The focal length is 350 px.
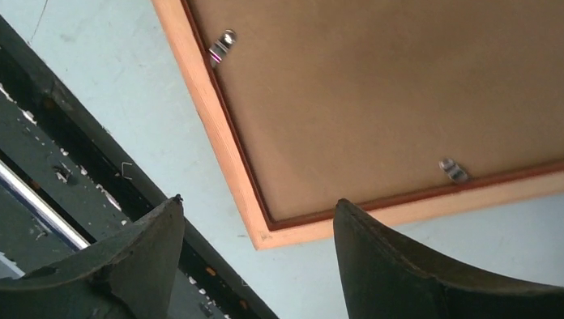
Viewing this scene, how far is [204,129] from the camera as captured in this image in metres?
0.218

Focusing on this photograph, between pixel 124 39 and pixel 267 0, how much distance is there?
0.283 feet

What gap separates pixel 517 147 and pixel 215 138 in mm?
172

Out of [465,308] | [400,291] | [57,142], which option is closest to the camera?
[465,308]

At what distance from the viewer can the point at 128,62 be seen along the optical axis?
0.203m

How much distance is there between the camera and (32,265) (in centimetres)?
27.3

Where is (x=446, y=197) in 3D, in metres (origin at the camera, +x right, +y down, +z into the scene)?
(0.096, 0.022, 0.210)

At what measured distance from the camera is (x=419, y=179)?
21.6 cm

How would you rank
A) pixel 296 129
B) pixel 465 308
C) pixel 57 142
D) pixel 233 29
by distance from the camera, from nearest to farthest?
pixel 465 308 < pixel 233 29 < pixel 296 129 < pixel 57 142

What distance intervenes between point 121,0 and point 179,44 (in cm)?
4.6

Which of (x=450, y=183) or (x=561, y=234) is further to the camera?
(x=561, y=234)

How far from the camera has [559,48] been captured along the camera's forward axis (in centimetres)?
18.1

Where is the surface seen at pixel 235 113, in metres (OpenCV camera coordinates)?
(-0.027, -0.027, 0.203)

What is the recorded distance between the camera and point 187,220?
0.831 ft

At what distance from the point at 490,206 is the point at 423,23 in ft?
0.370

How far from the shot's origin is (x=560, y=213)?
9.04 inches

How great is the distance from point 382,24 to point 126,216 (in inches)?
8.29

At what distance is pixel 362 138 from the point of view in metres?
0.208

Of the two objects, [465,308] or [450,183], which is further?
[450,183]

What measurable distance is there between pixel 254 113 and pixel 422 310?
15.2 cm

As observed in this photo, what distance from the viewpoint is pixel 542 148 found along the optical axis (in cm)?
20.4

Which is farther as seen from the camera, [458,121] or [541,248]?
[541,248]

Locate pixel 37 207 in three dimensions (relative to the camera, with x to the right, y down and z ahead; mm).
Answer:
(-183, 36, 249)
